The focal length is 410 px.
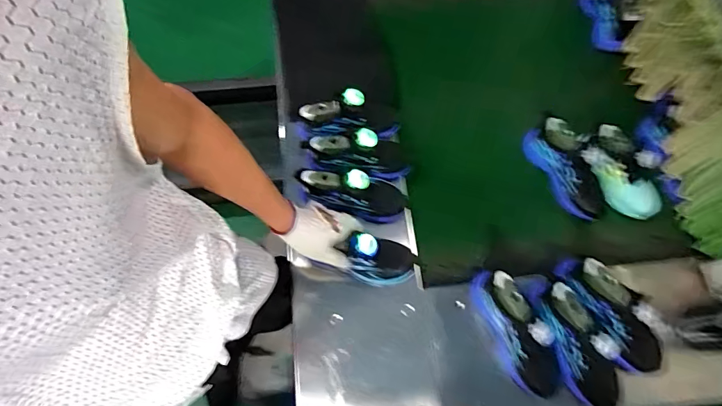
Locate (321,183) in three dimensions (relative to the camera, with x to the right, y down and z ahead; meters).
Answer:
(-0.070, -0.035, 0.720)

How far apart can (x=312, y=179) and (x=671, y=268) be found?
68.4cm

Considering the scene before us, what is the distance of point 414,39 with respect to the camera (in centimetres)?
100.3

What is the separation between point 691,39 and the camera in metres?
0.732

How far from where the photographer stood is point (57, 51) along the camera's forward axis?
176mm

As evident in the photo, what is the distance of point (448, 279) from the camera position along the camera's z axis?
769mm

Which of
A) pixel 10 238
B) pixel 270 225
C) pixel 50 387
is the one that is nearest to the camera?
pixel 10 238

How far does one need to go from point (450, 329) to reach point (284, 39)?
0.790 m

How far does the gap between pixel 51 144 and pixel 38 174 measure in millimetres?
17

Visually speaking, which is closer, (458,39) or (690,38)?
(690,38)

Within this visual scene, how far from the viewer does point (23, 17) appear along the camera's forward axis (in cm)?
16.2

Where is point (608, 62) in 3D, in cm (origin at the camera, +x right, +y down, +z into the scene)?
(55.7, -31.5, 91.1)

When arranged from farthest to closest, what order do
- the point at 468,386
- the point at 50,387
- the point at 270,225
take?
1. the point at 468,386
2. the point at 270,225
3. the point at 50,387

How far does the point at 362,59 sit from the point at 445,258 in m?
0.551

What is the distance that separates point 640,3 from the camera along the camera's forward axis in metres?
0.840

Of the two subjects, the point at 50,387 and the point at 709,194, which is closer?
the point at 50,387

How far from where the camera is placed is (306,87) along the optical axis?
106.2 centimetres

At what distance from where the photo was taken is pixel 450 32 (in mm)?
992

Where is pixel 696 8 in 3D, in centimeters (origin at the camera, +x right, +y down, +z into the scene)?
(59.3, -34.3, 71.7)

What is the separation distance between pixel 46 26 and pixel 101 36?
1.18 inches

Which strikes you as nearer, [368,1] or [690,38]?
[690,38]

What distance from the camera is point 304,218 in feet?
2.048

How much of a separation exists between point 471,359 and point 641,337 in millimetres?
267
